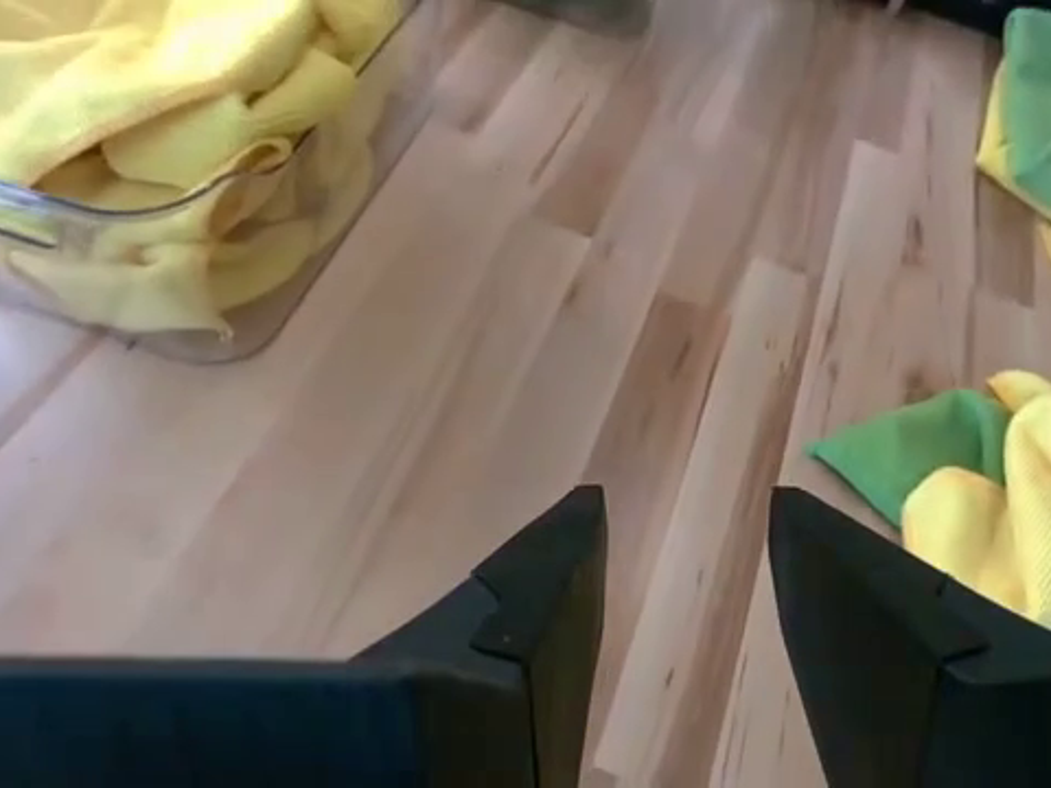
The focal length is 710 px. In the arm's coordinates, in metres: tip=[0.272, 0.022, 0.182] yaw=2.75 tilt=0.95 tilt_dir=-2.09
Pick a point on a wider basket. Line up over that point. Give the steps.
Wider basket: pixel (25, 228)
Where the gripper would land: (577, 731)
Offset right in the picture ≈ -0.214 m
Offset up in the picture ≈ 0.149 m
Picture right, in the arm's axes = (cos(yaw), sin(yaw)) = (cos(2.75), sin(2.75)) = (-0.924, 0.382)
Picture up, in the arm's axes = (-sin(yaw), cos(yaw)) = (-0.382, -0.924)
Move = offset right × picture right + offset up × picture up = -0.214 × (-0.924, 0.382) + 0.149 × (-0.382, -0.924) = (0.141, -0.219) m
New position = tip + move = (0.272, 0.022) + (0.141, -0.219) = (0.413, -0.197) m
Distance to move = √(0.141² + (-0.219)²) = 0.260 m
Lined up before the move (within 0.02 m)? 0.260 ≥ 0.02, so no
